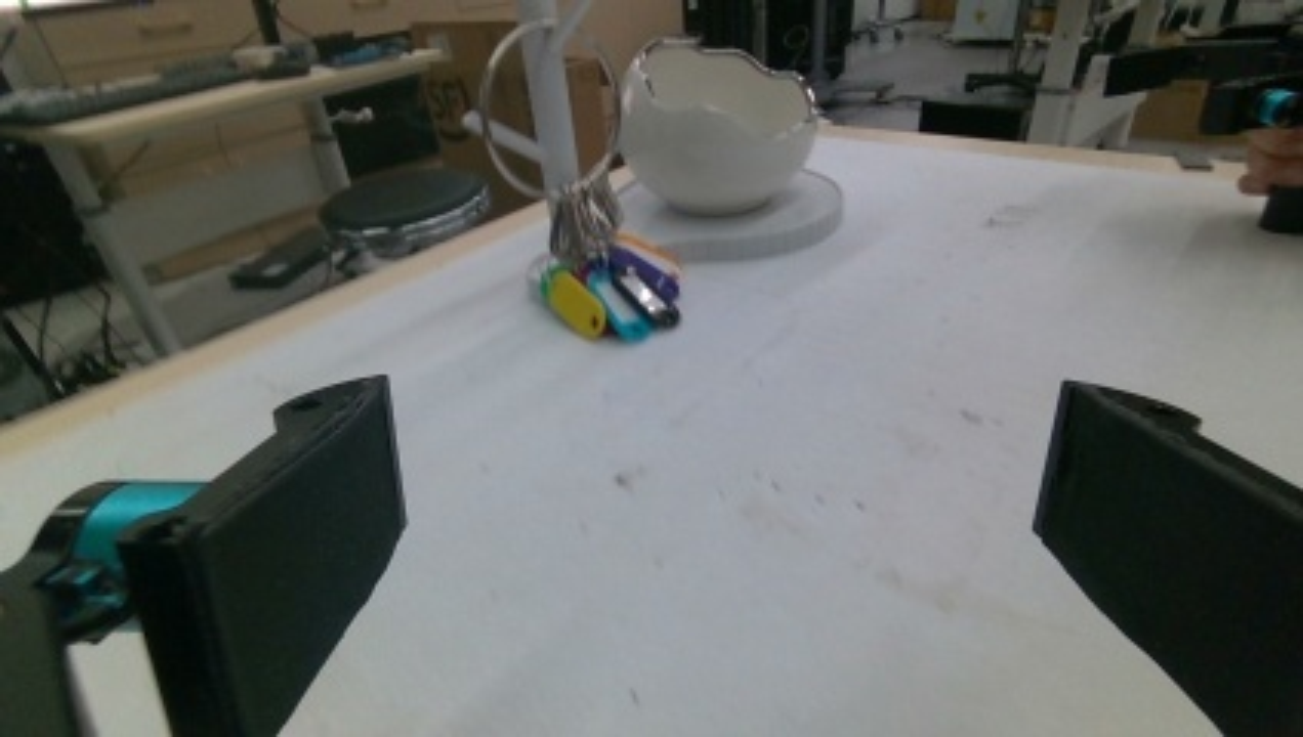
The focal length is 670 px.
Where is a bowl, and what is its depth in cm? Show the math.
Position in the image: (720, 115)
Edge pixels: (623, 110), (805, 153)
Apparent size = sqrt((805 - 623)^2 + (153 - 110)^2) = 187 px
True size ≈ 11.9 cm
Depth = focal length * true size / apparent size = 670 * 11.9 / 187 = 42.6 cm
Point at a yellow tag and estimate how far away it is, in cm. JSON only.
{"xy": [582, 311], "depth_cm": 35.6}
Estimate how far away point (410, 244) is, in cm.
116.0
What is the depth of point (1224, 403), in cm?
27.0
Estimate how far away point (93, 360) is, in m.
1.514
